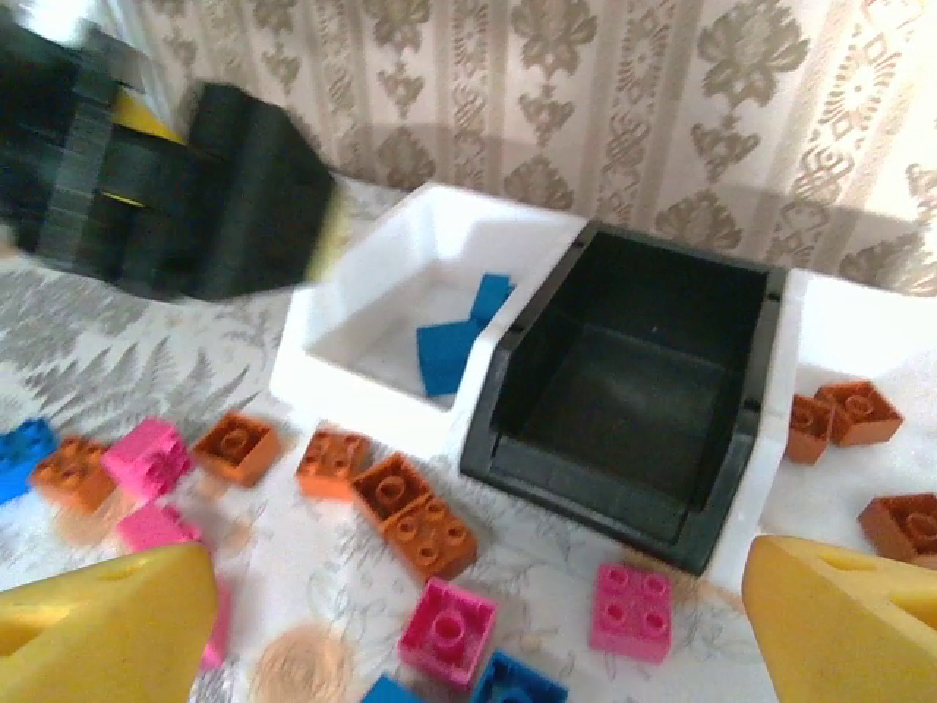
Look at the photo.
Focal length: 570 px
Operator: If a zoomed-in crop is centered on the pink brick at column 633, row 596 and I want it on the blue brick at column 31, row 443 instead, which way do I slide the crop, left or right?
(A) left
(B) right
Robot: (A) left
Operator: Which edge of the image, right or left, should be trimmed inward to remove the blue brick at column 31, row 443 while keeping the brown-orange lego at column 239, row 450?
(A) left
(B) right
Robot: (A) left
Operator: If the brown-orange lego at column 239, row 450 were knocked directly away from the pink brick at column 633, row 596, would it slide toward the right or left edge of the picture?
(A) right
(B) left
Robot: (B) left
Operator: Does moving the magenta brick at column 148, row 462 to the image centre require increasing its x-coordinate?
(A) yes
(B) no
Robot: (A) yes
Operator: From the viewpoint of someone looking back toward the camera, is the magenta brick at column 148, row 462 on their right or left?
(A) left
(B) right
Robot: (B) right
